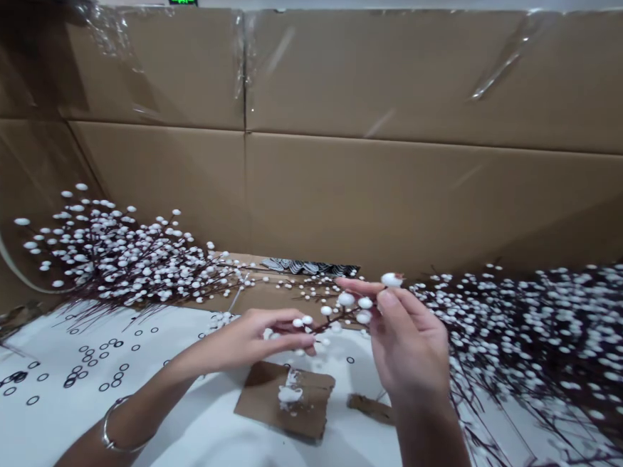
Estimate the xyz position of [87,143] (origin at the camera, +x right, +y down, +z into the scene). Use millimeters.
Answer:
(-443, -237, 396)

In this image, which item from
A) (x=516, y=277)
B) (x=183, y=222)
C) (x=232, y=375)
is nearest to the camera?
(x=232, y=375)

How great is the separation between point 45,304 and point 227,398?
1.503 ft

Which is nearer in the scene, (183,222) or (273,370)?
(273,370)

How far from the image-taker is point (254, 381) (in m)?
0.343

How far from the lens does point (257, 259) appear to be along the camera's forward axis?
688mm

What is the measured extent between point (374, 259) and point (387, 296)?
0.380 meters

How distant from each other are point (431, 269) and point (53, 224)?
81.7cm

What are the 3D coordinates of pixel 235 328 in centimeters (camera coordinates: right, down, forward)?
(-7.5, 12.5, 20.7)

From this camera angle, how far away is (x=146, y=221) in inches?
20.27

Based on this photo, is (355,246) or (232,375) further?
(355,246)

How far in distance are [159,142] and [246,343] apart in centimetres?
47.5

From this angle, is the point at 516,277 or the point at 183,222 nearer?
the point at 183,222

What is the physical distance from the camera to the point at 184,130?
1.263ft

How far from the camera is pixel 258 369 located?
362mm

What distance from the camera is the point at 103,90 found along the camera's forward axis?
0.340m

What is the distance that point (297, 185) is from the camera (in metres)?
0.455

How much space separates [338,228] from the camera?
51.1 cm

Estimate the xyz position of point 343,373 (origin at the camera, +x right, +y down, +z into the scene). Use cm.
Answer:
(5.6, 33.1, 39.2)

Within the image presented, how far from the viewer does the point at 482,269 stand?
0.590m

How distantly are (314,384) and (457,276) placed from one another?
0.466 metres

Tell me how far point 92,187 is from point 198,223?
0.246m

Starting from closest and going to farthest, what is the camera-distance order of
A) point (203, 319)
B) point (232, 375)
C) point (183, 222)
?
point (232, 375)
point (203, 319)
point (183, 222)
